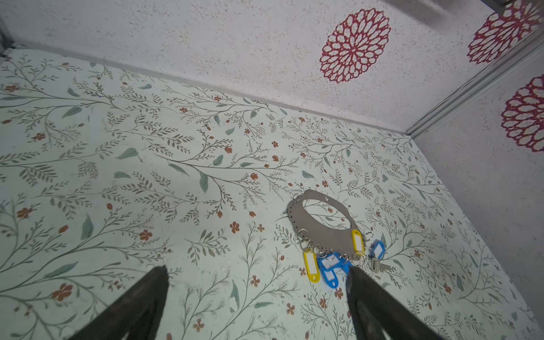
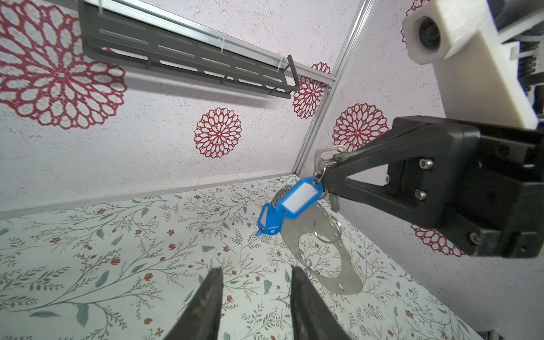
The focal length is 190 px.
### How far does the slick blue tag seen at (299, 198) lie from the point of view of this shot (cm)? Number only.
15.5

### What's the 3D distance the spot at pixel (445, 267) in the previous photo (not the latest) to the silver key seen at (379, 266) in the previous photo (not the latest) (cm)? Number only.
19.9

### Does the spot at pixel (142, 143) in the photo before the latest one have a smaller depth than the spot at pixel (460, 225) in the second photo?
No

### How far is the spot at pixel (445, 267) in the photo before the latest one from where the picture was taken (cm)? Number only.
42.5

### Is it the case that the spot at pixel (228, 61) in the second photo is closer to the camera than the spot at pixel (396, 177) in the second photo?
No

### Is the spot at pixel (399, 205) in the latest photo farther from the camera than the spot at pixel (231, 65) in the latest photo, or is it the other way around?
spot at pixel (231, 65) in the latest photo

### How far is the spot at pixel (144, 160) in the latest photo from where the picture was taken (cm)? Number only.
54.1

